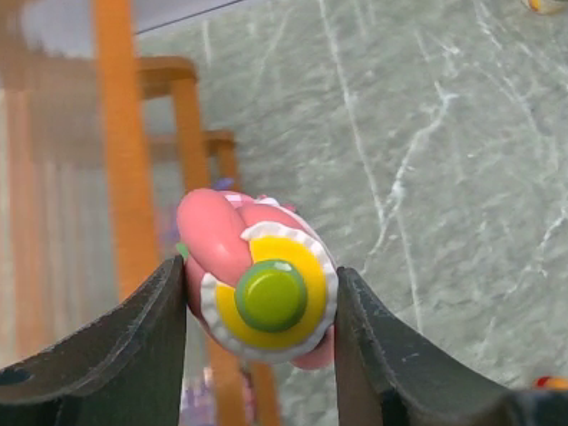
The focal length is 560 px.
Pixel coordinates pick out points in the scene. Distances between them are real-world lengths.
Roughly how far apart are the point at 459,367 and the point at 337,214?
20.24 inches

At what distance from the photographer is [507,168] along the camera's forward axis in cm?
64.8

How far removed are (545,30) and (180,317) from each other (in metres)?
0.749

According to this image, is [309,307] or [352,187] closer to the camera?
[309,307]

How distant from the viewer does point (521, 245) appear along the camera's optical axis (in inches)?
24.36

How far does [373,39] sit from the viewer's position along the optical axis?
672mm

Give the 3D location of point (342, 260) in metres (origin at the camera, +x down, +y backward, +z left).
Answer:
(0.049, -0.579, -0.060)

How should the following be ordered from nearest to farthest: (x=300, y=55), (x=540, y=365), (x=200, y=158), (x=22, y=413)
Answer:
1. (x=22, y=413)
2. (x=200, y=158)
3. (x=540, y=365)
4. (x=300, y=55)

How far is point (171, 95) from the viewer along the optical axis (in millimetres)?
436

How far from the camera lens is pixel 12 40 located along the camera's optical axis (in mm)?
290

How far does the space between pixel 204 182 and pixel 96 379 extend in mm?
336

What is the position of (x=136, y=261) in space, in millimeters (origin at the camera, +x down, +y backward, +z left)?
(22, -253, 66)

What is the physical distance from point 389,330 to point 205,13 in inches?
24.03

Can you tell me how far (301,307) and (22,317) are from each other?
0.555 ft

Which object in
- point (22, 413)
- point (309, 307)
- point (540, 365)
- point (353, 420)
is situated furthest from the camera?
point (540, 365)

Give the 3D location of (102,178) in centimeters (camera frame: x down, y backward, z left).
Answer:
(-1.7, -27.1, 8.7)

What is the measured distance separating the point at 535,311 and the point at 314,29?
40.4cm

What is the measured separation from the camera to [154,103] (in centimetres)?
43.8

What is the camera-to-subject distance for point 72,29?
298mm

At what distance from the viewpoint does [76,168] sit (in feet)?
0.896

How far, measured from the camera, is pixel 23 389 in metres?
0.069

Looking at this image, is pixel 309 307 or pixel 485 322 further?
pixel 485 322
